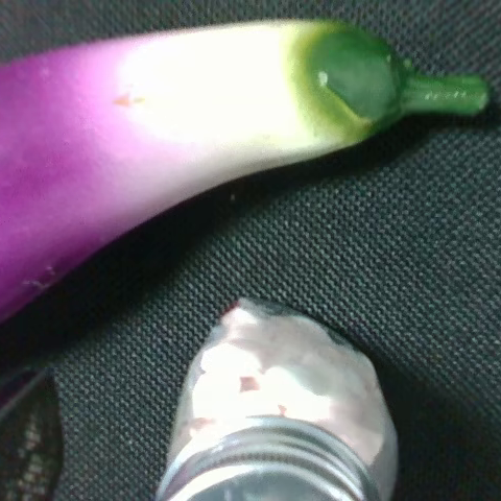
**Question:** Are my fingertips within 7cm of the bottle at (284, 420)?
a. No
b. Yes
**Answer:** b. Yes

